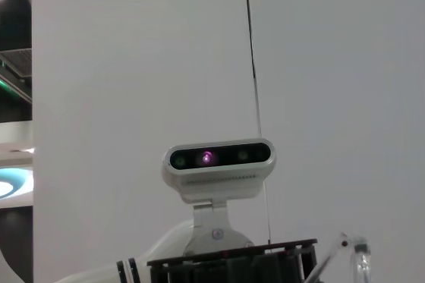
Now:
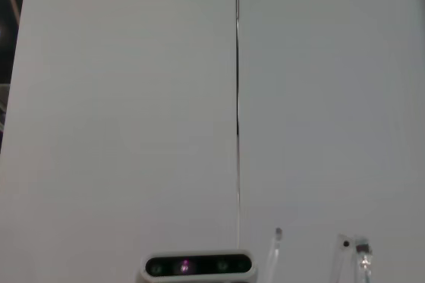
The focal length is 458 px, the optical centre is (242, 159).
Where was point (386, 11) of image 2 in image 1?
out of view
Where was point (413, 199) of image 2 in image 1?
out of view
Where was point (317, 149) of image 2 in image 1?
[334, 89]
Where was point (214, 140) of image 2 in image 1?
[232, 90]
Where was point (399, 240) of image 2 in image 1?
[419, 169]
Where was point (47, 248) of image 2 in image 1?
[89, 205]
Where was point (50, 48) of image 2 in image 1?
[64, 14]
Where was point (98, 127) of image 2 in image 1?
[120, 88]
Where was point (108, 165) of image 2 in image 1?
[134, 124]
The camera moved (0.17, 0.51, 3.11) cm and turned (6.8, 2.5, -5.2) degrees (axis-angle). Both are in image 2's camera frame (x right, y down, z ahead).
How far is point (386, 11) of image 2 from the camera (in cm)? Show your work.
Match in image 1: out of view, so can't triangulate
Depth ≈ 83.9 cm
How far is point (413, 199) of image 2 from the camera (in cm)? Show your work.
Match in image 1: out of view, so can't triangulate
Depth ≈ 75.2 cm
